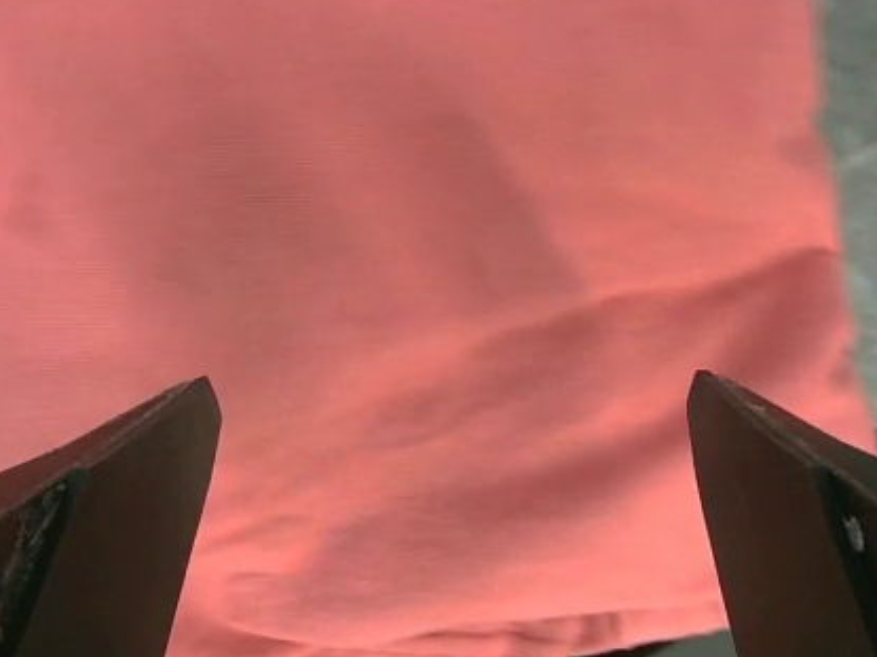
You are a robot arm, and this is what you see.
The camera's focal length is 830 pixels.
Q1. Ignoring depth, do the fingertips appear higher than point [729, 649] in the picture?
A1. Yes

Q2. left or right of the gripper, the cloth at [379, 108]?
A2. left

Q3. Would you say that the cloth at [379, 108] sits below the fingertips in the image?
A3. No

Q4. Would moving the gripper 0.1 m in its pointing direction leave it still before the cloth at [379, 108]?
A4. No

